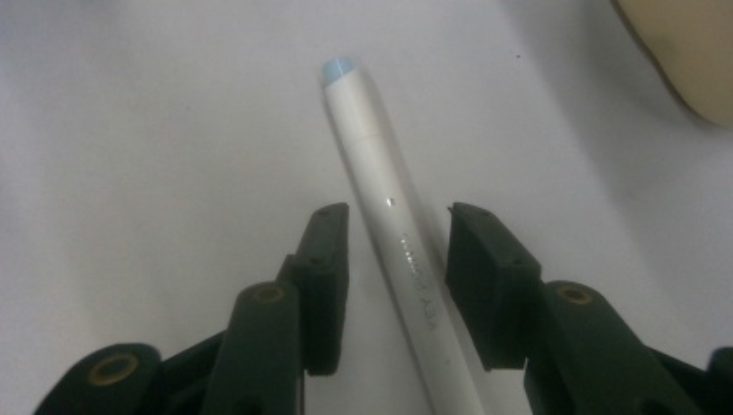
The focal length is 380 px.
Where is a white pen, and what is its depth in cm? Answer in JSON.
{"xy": [389, 220], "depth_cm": 11.0}
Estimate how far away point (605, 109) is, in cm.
12.3
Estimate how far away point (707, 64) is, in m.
0.104
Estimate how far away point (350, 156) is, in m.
0.118
